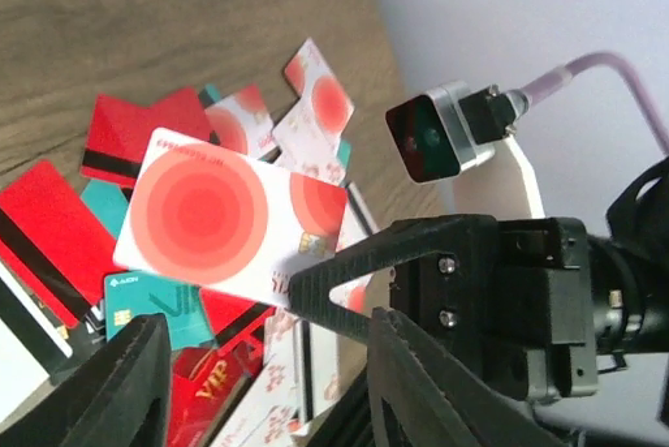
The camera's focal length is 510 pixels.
In this image, the red card seen at (37, 223) sits on the gripper's left.
The remaining forward travel before the fingers are even with the red card seen at (37, 223) is one hundred seventy-three millimetres.
